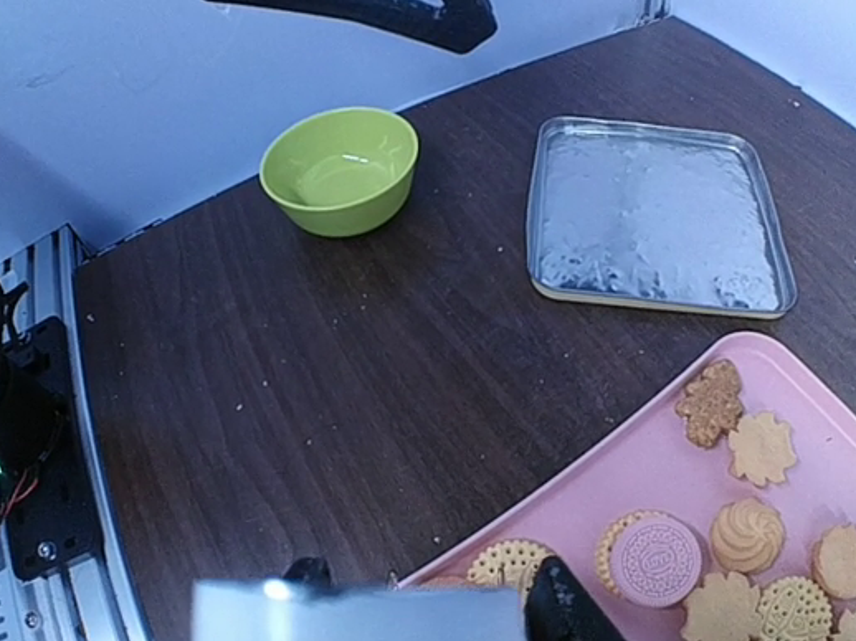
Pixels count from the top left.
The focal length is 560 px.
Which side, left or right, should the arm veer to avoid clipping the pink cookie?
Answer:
left
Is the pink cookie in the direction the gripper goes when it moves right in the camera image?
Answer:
yes
